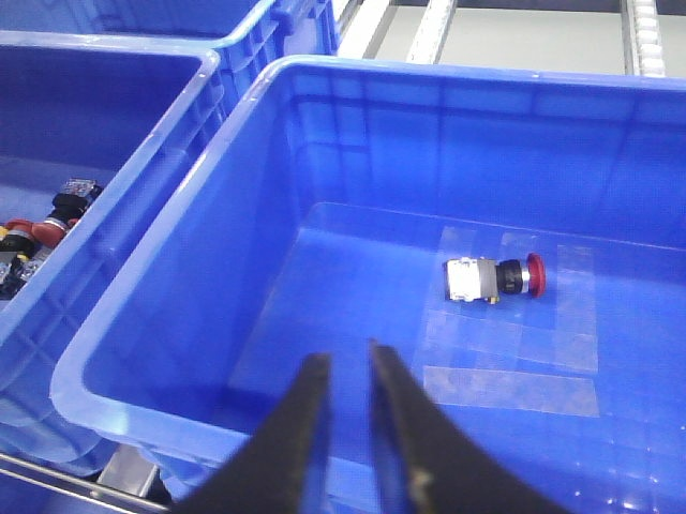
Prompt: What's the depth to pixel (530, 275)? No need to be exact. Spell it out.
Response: forty-three centimetres

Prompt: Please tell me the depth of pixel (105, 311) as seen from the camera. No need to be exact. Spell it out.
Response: twenty-nine centimetres

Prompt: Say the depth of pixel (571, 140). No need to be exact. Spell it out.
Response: forty-one centimetres

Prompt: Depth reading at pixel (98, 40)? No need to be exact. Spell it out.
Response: forty-nine centimetres

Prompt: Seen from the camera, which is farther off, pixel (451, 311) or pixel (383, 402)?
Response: pixel (451, 311)

